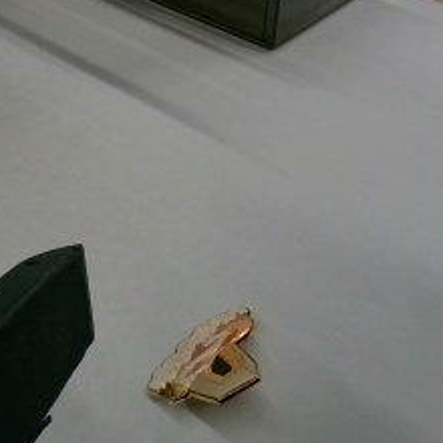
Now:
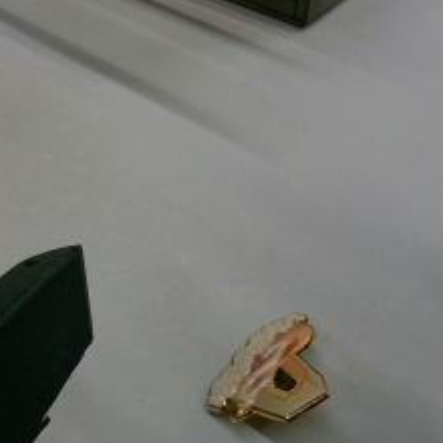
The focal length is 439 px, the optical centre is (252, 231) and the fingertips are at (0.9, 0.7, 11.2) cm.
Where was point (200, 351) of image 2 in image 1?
[147, 340]
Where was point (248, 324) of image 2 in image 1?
[195, 317]
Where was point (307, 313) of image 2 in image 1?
[249, 307]
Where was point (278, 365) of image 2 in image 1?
[217, 353]
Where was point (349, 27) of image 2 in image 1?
[316, 50]
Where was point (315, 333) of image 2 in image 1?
[254, 325]
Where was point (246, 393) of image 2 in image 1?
[184, 378]
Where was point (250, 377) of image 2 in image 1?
[190, 364]
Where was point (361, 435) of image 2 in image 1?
[293, 421]
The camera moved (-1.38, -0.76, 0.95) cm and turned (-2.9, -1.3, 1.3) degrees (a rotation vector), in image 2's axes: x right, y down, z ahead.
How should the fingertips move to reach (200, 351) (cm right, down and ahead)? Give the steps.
Same point in image 1: (147, 340)
Lens distortion: small
Corrected for the turn = (147, 340) rotated by (2.9, 1.3, -1.3) degrees = (161, 318)
Shift in x = 161 - 200 = -39 px
Pixels from centre = 161 - 252 = -91 px
Depth = (focal length · move right - pixels from centre · move ahead) / shift = (439 · (-1.38) - (-91) · 0.95) / (-39) = (-605.82 - (-86.45)) / (-39) = -519.37 / (-39) = 13.3 cm
Right of the camera = (x - centre x) · depth / focal length = (200 - 252) · 13.3 / 439 = -1.6 cm
Down from the camera = (y - centre y) · depth / focal length = (351 - 231) · 13.3 / 439 = 3.6 cm
Offset = (right, down, depth) - fingertips = (-1.6, 3.6, 13.3) - (0.9, 0.7, 11.2) = (-2.5, 2.9, 2.1) cm
Would the fingertips close on that exact spot? no
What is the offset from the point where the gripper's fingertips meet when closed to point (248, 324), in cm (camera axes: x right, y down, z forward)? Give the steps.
Same point in image 1: (195, 317)
Lens distortion: small
Corrected for the turn = (195, 317) rotated by (2.9, 1.3, -1.3) degrees = (207, 295)
Shift in x = 207 - 248 = -41 px
Pixels from centre = 207 - 252 = -45 px
Depth = (focal length · move right - pixels from centre · move ahead) / shift = (439 · (-1.38) - (-45) · 0.95) / (-41) = (-605.82 - (-42.75)) / (-41) = -563.07 / (-41) = 13.7 cm
Right of the camera = (x - centre x) · depth / focal length = (248 - 252) · 13.7 / 439 = -0.1 cm
Down from the camera = (y - centre y) · depth / focal length = (324 - 231) · 13.7 / 439 = 2.9 cm
Offset = (right, down, depth) - fingertips = (-0.1, 2.9, 13.7) - (0.9, 0.7, 11.2) = (-1.0, 2.2, 2.5) cm
Would the fingertips close on that exact spot? no
